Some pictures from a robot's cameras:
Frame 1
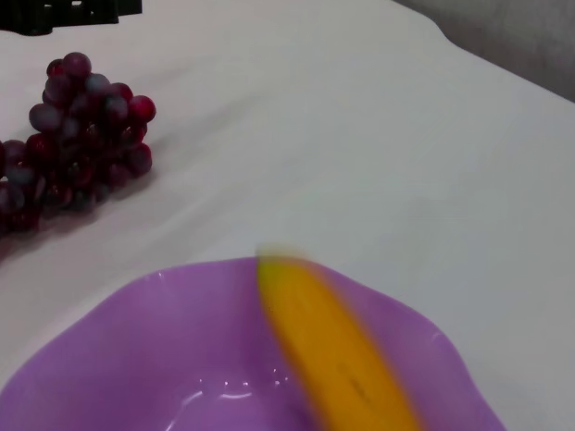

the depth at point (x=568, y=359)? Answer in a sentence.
In camera coordinates, point (x=568, y=359) has a depth of 31.2 centimetres.
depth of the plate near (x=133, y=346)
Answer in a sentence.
The plate near (x=133, y=346) has a depth from the camera of 28.4 centimetres.
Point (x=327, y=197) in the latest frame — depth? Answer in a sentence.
Along the camera's viewing axis, point (x=327, y=197) in the latest frame is 39.6 centimetres out.
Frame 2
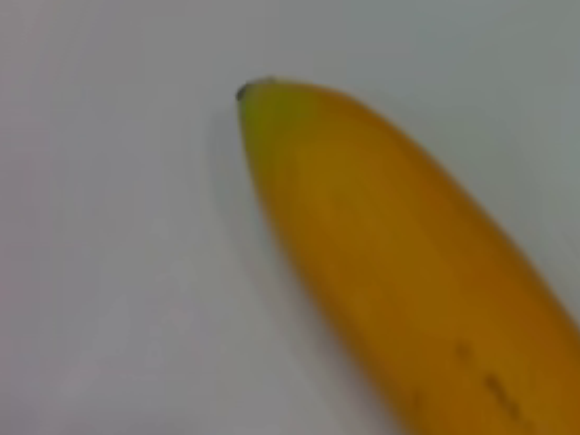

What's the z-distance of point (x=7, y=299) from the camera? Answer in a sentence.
Point (x=7, y=299) is at a depth of 26.8 centimetres.
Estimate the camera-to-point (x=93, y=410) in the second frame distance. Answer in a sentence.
Measured from the camera, point (x=93, y=410) in the second frame is 25.8 centimetres away.
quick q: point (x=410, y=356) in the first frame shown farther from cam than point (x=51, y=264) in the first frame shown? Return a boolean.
False
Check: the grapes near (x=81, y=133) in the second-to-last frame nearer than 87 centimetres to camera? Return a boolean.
True
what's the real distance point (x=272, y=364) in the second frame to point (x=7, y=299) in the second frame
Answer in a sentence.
distance from point (x=272, y=364) in the second frame to point (x=7, y=299) in the second frame is roughly 5.6 centimetres
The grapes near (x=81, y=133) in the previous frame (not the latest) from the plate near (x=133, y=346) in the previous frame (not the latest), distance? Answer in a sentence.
As the crow flies, the grapes near (x=81, y=133) in the previous frame (not the latest) to the plate near (x=133, y=346) in the previous frame (not the latest) is 14.8 centimetres.
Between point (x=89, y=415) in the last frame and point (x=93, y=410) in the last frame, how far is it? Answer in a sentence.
The distance of point (x=93, y=410) in the last frame from point (x=89, y=415) in the last frame is about 0.1 centimetres.
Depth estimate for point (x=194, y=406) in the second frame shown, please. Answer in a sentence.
From where the picture was taken, point (x=194, y=406) in the second frame shown is about 25.8 centimetres away.
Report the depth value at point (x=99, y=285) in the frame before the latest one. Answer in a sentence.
Along the camera's viewing axis, point (x=99, y=285) in the frame before the latest one is 33.9 centimetres out.
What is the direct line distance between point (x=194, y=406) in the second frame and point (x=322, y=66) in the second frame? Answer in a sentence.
The straight-line distance between point (x=194, y=406) in the second frame and point (x=322, y=66) in the second frame is 8.1 centimetres.
